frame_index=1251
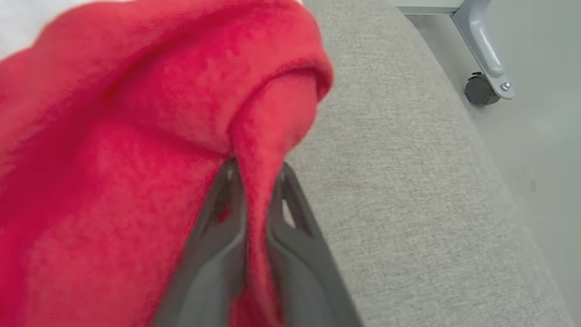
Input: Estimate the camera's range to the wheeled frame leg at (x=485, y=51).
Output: 789 mm
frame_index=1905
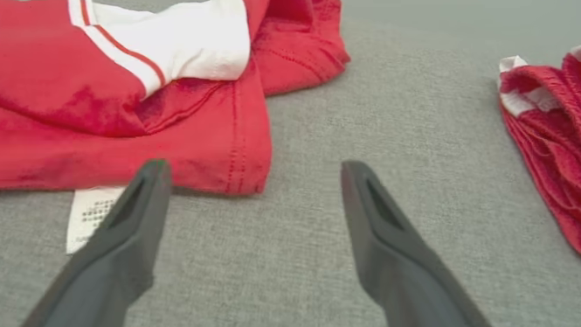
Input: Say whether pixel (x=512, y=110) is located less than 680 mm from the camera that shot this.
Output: Yes
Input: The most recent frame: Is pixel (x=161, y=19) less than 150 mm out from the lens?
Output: No
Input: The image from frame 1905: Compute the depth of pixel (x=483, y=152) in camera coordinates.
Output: 258 mm
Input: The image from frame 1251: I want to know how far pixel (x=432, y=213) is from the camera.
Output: 234 mm
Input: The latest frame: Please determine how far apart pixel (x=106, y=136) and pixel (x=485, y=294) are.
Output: 183 mm
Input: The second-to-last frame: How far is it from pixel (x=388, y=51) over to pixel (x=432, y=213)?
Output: 116 mm
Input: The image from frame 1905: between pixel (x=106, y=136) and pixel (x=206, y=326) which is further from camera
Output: Pixel (x=106, y=136)
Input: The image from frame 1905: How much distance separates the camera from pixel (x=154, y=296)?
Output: 162 mm
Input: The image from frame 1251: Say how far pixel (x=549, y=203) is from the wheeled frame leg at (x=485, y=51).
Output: 277 mm
